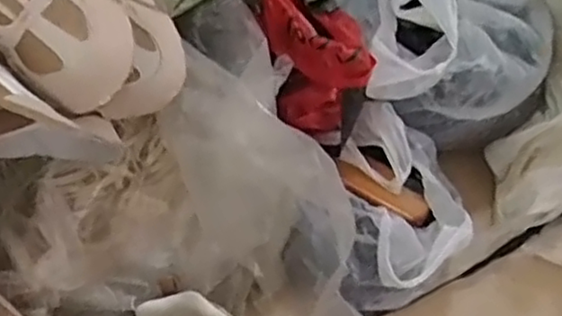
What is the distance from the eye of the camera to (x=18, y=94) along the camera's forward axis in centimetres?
52.3

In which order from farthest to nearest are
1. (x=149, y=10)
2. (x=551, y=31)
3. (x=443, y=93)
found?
(x=551, y=31)
(x=443, y=93)
(x=149, y=10)

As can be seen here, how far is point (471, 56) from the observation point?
0.757m

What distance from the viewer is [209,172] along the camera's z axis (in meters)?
0.625

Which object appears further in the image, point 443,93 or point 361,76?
point 443,93

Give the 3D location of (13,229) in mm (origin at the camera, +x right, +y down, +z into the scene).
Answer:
(-260, 69, 640)

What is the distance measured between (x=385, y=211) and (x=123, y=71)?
1.034ft

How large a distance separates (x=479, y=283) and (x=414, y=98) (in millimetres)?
232

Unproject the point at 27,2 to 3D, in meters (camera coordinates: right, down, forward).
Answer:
(-0.207, -0.126, 0.549)

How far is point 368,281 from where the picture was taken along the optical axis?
2.359ft

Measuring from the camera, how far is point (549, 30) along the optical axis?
34.86 inches

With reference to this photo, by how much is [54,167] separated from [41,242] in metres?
0.075

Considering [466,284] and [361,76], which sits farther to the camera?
[466,284]

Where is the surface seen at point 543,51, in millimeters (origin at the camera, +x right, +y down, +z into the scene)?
(311, -125, 822)

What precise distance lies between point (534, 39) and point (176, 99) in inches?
17.64

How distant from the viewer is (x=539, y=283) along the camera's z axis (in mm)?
807

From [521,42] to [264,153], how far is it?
0.368 metres

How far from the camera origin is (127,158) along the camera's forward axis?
2.276 ft

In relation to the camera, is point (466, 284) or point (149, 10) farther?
point (466, 284)

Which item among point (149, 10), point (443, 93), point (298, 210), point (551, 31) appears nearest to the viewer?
point (149, 10)

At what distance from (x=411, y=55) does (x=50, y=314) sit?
482mm

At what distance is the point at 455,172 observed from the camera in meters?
0.902

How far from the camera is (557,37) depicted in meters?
0.889
